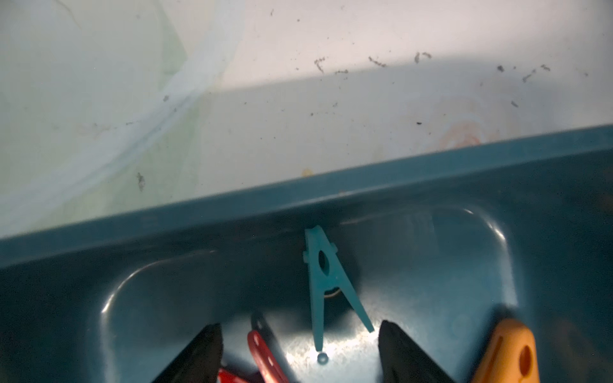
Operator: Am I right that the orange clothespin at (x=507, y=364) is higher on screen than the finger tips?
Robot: No.
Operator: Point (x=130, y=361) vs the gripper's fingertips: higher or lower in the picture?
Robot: In the picture, point (x=130, y=361) appears lower than the gripper's fingertips.
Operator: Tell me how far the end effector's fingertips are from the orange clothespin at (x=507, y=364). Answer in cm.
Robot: Looks like 10.4 centimetres.
